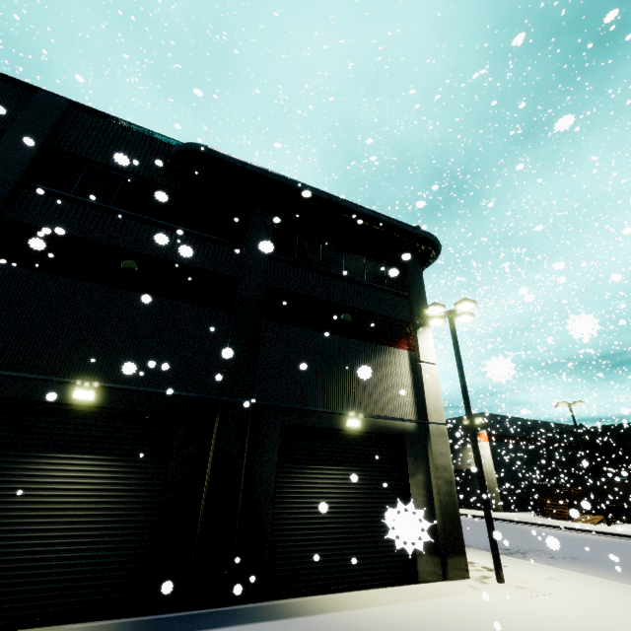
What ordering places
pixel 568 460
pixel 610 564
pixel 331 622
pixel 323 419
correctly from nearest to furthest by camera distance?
pixel 331 622, pixel 323 419, pixel 610 564, pixel 568 460

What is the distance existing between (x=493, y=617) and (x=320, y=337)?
8.83 metres

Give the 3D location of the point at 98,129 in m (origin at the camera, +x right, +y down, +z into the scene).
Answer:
(-8.15, -6.97, 11.83)

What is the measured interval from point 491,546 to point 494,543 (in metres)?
0.15

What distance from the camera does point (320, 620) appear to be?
705 centimetres

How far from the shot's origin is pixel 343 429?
1102cm

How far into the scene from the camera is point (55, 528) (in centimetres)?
735

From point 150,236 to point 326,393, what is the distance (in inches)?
326

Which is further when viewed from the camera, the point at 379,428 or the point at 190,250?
the point at 379,428

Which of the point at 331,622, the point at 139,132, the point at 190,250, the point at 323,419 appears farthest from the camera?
the point at 139,132

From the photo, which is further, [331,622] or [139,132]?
[139,132]

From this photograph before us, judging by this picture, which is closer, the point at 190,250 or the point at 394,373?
the point at 190,250

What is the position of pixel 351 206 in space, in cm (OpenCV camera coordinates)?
(161, -488, 1412)

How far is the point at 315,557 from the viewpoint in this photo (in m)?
7.04

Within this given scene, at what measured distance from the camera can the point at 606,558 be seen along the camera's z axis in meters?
15.5

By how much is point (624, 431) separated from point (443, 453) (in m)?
51.2

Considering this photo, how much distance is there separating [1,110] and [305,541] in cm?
1224

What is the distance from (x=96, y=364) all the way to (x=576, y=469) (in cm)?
5815

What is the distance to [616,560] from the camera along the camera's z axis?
1180cm

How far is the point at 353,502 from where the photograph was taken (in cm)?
1046

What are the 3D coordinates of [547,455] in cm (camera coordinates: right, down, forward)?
(3109, 1868, 4225)

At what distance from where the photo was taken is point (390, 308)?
14.4 m

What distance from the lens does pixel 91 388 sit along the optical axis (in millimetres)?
8453
